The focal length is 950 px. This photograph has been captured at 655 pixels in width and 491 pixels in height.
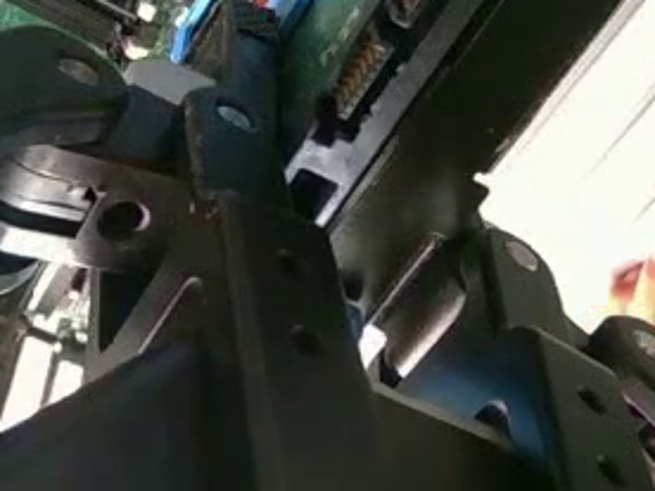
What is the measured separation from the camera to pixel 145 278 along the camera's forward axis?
0.11m

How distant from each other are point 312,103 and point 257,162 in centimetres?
2.2

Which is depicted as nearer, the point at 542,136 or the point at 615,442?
the point at 615,442

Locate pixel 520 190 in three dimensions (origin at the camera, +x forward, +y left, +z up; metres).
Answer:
(0.505, -0.101, 0.030)

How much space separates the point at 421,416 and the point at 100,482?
33 millimetres

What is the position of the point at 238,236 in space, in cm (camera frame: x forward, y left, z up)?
(9.1, 0.9, 0.1)

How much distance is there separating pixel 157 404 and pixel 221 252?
0.67 inches

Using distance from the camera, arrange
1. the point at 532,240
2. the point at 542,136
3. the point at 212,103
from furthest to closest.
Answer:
the point at 532,240, the point at 542,136, the point at 212,103

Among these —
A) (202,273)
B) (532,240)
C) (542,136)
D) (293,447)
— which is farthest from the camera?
(532,240)

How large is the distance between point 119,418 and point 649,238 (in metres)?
0.49

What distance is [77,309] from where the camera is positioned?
50.7cm

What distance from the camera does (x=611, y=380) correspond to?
0.334ft

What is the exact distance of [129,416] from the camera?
2.98 inches

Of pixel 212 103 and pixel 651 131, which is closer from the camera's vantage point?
pixel 212 103

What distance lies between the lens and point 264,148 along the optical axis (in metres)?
0.12

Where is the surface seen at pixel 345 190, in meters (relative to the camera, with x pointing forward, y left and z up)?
(0.132, -0.002, 0.008)

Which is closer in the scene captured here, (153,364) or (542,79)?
(153,364)

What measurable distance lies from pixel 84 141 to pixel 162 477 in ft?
0.16

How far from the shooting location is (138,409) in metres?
0.08

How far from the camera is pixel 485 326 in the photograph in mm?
116

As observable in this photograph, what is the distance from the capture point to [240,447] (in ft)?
0.24

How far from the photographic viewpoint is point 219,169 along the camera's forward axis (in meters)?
0.11

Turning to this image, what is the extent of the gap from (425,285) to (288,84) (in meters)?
0.04
